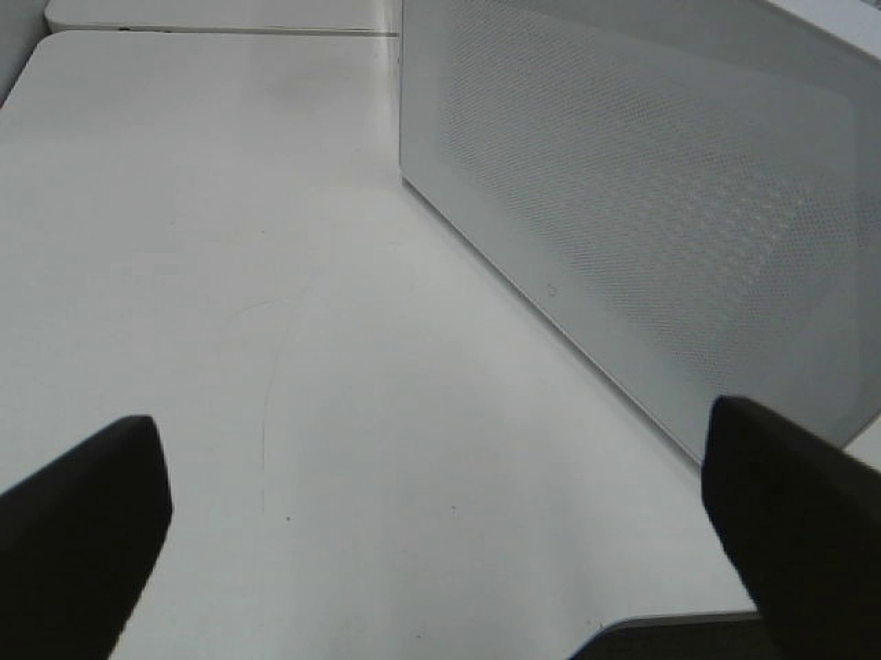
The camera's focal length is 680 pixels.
1. If the end effector wanted to touch the microwave near (662, 164), how should it shift along each of its own axes (centimetres)?
Right by 11.1 centimeters; up by 1.7 centimeters; forward by 22.6 centimeters
